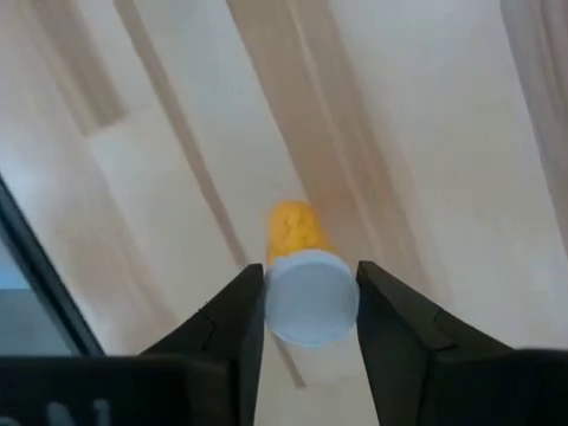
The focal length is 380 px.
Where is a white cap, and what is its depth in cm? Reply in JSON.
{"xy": [312, 288], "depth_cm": 10.2}
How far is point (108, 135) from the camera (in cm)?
17.6
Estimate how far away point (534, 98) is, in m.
0.139
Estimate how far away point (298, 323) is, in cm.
10.3
